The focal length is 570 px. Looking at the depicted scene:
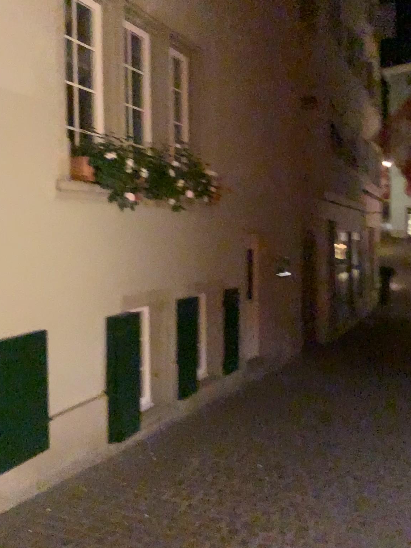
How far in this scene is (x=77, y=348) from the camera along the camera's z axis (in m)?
4.30

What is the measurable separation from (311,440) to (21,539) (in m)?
2.62

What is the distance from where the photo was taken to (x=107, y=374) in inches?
179

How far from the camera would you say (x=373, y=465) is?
15.0 feet

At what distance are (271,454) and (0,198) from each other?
9.62 feet

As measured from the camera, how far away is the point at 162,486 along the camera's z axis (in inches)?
161

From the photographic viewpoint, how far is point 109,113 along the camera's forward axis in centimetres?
481

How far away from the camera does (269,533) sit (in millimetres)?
3451

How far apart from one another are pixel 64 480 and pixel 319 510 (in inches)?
70.2

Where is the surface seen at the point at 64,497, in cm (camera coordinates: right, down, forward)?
(-95, 149, 388)

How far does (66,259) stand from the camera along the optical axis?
13.6ft

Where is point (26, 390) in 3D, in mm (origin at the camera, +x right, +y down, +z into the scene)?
(-1160, 754, 3723)

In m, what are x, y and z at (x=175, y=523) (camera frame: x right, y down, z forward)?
(-0.18, 1.52, 3.56)

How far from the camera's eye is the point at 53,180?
397 centimetres

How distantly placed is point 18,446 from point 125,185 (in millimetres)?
2011

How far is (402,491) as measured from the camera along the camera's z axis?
4102 mm
